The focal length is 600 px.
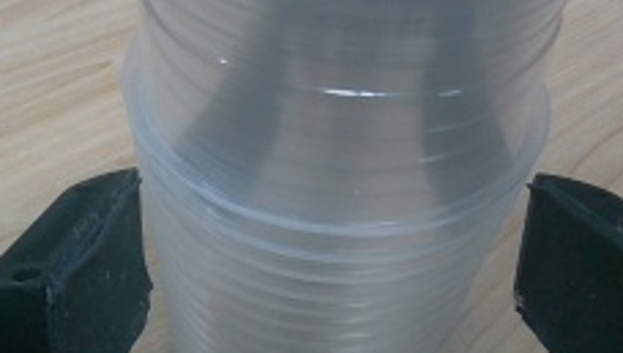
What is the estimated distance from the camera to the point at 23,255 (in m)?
0.071

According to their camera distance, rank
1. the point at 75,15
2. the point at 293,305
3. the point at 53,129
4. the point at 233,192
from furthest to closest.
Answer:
the point at 75,15 → the point at 53,129 → the point at 293,305 → the point at 233,192

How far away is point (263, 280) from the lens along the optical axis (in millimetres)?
107

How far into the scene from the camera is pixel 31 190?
204 mm

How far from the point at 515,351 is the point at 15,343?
151 millimetres

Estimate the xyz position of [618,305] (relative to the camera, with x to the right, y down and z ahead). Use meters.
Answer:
(0.040, 0.017, 0.080)

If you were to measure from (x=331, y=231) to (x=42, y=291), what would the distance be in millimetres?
50

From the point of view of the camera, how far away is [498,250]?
20.4 cm

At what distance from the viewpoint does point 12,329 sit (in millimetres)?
66

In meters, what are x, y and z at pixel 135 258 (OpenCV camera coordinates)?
(-0.028, 0.013, 0.094)

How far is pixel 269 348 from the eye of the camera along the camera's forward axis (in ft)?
0.396

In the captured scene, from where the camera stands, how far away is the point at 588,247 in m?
0.086

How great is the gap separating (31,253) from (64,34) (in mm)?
225

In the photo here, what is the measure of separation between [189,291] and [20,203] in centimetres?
12.1

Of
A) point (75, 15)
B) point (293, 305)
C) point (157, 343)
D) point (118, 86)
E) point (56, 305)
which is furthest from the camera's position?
point (75, 15)

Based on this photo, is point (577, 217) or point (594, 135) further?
point (594, 135)

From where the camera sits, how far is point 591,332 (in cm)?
8.5

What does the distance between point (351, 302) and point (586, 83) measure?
211 mm

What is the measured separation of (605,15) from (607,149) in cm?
10.9

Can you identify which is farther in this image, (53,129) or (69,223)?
(53,129)

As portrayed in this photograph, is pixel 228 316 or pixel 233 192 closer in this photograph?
pixel 233 192

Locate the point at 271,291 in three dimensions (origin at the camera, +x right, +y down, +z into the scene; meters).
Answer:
(-0.007, 0.021, 0.110)

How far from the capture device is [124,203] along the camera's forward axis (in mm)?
89
